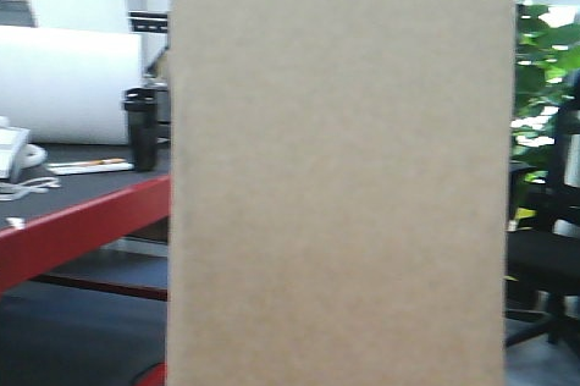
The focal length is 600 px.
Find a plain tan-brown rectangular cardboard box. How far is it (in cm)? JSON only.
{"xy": [335, 293], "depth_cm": 8.2}
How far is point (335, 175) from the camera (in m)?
0.081
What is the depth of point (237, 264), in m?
0.082
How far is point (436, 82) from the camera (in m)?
0.080
